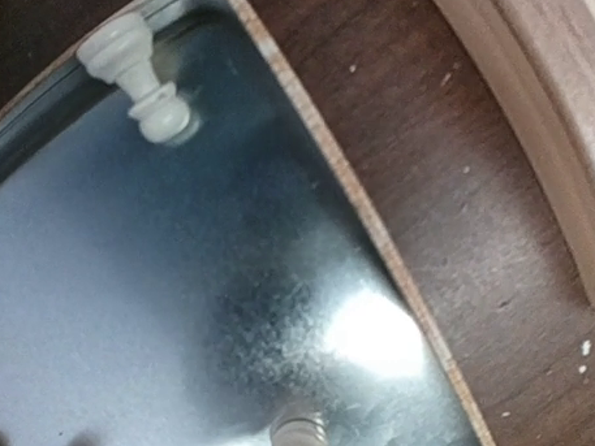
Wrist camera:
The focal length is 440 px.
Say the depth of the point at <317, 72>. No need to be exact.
Estimated at 98 millimetres.
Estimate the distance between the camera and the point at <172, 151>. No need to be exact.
About 97 millimetres.
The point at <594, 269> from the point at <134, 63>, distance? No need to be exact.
Straight line: 120 millimetres.
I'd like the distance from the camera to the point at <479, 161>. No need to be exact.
Around 101 millimetres.
